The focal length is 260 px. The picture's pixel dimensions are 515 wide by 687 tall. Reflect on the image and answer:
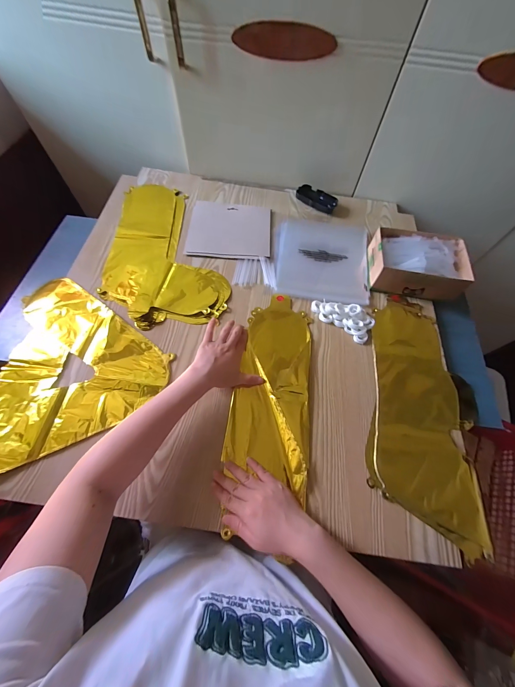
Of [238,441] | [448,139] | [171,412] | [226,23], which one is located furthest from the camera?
[448,139]

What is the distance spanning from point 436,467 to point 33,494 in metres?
0.625

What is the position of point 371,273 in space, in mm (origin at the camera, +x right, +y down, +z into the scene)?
(253, -155, 580)

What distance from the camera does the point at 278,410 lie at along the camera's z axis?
0.451m

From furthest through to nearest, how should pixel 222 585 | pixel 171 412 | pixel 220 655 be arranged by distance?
pixel 171 412 > pixel 222 585 > pixel 220 655

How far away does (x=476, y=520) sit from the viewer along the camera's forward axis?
396mm

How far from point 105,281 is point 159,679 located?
585 millimetres

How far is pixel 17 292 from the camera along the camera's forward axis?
0.573 metres

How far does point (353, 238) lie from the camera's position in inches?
25.59

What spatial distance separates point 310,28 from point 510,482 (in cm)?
120.6

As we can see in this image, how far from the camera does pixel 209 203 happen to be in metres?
0.693

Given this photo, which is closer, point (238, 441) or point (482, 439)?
point (238, 441)

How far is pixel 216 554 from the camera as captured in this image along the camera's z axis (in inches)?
14.50

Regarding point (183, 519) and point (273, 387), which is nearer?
point (183, 519)

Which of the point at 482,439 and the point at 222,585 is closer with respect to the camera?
the point at 222,585

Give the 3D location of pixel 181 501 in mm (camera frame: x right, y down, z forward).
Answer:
(-114, 236, 390)

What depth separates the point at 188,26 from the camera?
1.628ft

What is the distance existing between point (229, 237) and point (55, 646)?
66.0 centimetres

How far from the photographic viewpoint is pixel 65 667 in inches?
7.00

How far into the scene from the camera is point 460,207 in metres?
0.749

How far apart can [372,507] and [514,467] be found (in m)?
0.704

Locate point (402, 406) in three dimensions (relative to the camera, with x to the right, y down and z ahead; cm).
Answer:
(25.9, 11.2, 46.5)

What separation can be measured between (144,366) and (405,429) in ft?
1.552
